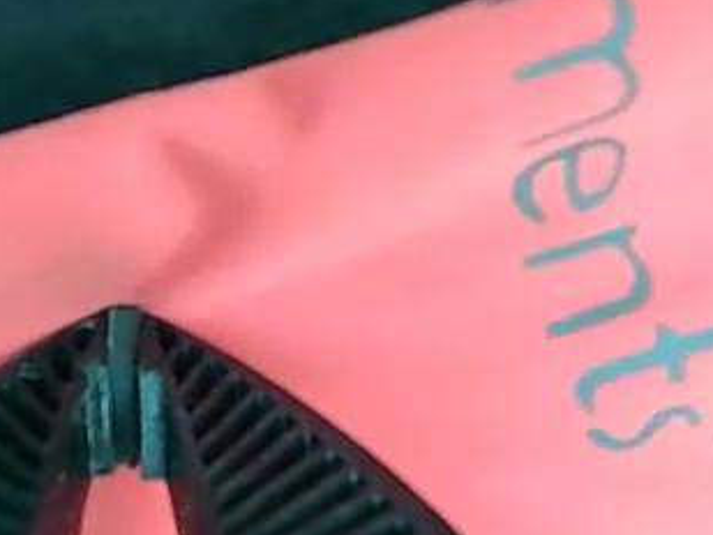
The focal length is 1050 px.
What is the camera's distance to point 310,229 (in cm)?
12.0

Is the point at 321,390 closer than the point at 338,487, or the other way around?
the point at 338,487

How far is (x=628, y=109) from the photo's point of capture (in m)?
0.122

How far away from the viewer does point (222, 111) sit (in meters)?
0.116

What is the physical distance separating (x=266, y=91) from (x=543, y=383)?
5.3 centimetres

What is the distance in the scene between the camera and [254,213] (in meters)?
0.119

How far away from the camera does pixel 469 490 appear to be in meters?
0.144

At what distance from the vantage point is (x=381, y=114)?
0.388ft

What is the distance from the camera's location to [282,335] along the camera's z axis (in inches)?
4.98

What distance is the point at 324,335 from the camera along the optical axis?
0.128 meters

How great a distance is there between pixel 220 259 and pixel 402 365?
2.8 centimetres

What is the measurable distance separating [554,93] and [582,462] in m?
0.053

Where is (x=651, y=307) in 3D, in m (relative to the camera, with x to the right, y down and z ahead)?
(0.036, 0.005, 0.138)

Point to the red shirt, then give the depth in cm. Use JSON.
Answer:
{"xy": [432, 234], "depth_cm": 12.5}

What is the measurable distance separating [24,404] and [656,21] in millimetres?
79

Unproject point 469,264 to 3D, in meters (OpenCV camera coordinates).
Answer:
(0.013, 0.000, 0.128)
